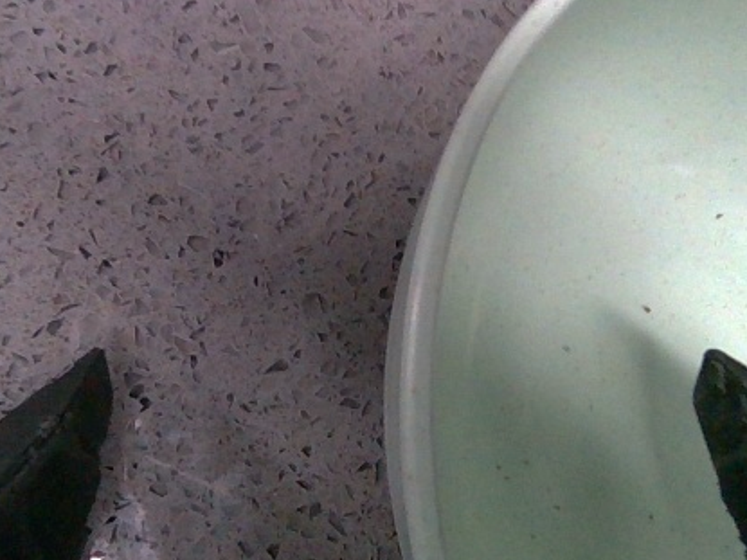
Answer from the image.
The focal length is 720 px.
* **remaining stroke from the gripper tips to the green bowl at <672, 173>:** 1.5in.
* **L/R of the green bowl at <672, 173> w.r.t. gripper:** Right.
